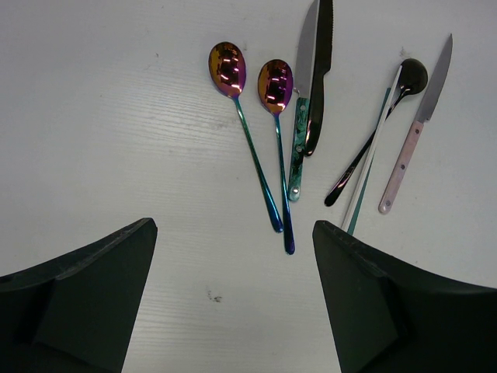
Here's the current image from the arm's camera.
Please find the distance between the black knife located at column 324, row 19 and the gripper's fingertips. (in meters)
0.303
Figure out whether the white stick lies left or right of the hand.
right
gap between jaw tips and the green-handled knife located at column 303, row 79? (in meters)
0.246
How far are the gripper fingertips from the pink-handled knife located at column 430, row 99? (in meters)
0.330
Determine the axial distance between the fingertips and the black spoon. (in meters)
0.238
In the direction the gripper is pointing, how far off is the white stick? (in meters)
0.122
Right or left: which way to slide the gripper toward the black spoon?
right
